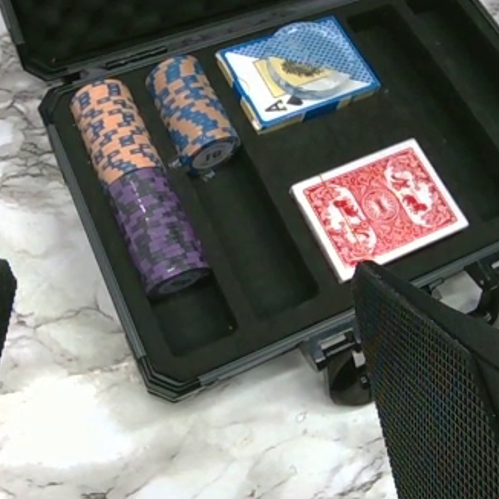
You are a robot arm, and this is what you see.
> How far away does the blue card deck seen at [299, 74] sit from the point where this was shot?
about 389 mm
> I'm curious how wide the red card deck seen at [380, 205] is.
about 65 mm
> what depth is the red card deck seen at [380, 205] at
about 362 mm
